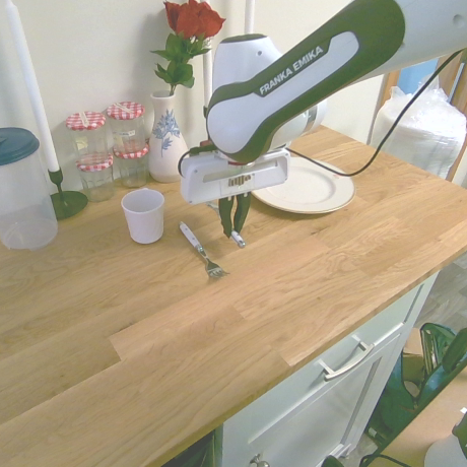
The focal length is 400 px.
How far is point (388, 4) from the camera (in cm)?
34.0
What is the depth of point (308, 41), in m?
0.389
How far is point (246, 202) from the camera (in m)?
0.721
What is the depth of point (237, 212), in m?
0.735
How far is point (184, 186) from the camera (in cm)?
65.3
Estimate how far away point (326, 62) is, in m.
0.383
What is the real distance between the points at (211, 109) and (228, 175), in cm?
18.9
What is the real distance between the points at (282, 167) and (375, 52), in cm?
34.8
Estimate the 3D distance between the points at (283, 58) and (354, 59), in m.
0.075
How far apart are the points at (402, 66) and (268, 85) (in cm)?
13.0
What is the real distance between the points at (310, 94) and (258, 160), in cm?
26.6
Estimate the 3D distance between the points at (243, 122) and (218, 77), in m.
0.146
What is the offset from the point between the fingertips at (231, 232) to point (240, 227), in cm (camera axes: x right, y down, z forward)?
1.4, -1.0, -1.5
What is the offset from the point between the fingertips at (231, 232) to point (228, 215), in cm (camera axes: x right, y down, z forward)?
-0.9, -3.2, -4.2
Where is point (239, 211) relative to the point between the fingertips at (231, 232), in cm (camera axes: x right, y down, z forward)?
1.0, -4.0, -3.8
